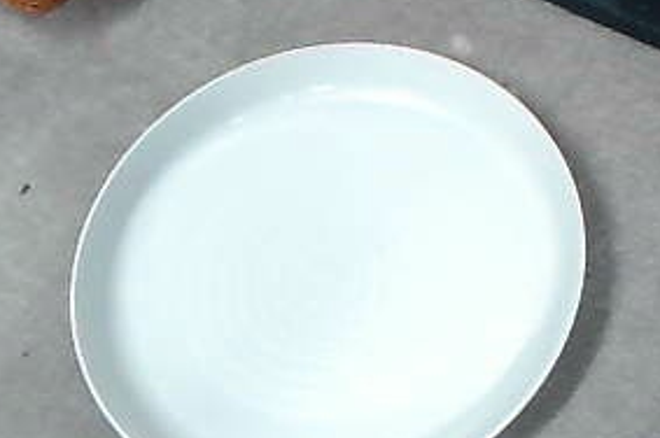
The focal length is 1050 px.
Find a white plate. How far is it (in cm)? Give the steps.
Pixel: (325, 290)
Opposite edges: (81, 358), (576, 193)
Apparent size = √((576 − 81)² + (358 − 193)²) = 522 px
True size ≈ 18.4 cm
Depth = focal length × true size / apparent size = 1050 × 18.4 / 522 = 37.0 cm
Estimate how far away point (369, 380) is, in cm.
36.3
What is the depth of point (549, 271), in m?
0.36
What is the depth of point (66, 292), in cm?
41.4
